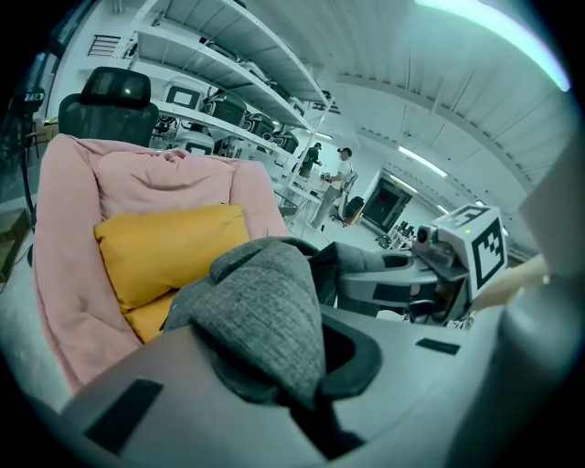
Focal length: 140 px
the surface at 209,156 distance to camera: 0.36 m
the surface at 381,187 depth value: 5.04 m
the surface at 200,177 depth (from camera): 0.32 m
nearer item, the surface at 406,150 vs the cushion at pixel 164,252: the cushion at pixel 164,252
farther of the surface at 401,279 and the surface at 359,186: the surface at 359,186
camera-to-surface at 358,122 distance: 3.05 m
